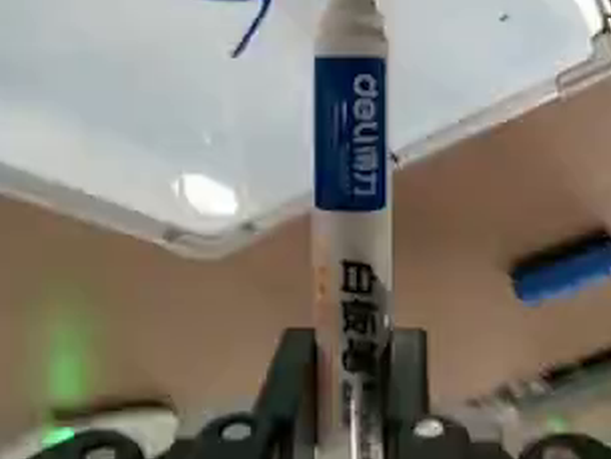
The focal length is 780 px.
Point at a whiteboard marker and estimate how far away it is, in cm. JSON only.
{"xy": [351, 171], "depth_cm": 13.6}
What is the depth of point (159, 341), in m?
0.66
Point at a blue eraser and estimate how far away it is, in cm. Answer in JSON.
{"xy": [565, 267], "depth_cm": 74.2}
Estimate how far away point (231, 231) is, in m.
0.49
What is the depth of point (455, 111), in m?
0.44
